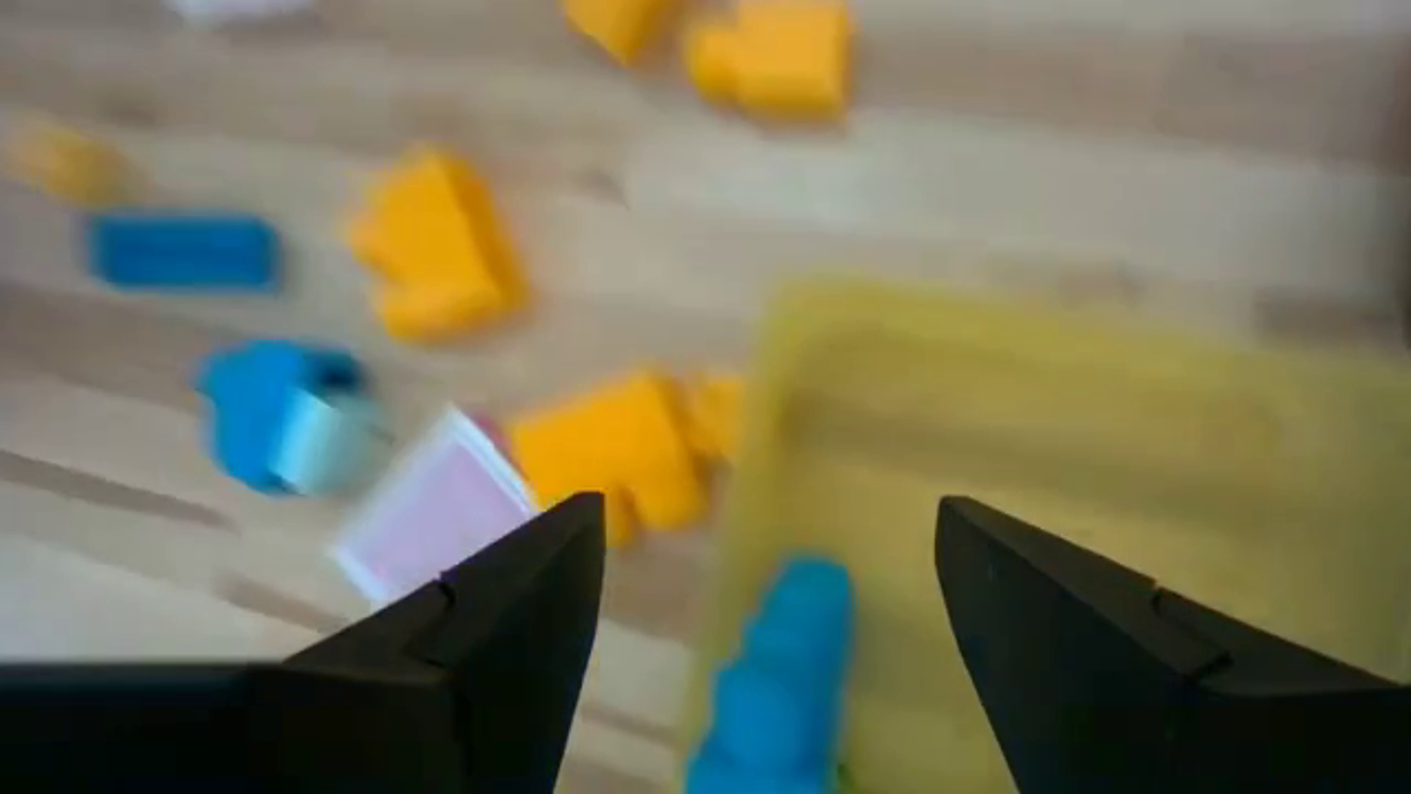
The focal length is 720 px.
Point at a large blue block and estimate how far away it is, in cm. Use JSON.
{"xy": [256, 376], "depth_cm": 30.6}
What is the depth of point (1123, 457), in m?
0.256
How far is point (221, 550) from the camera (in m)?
0.352
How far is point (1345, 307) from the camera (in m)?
0.238
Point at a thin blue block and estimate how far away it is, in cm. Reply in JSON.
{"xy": [155, 250], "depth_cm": 33.9}
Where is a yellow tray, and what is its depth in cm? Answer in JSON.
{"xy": [1202, 455], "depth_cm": 25.0}
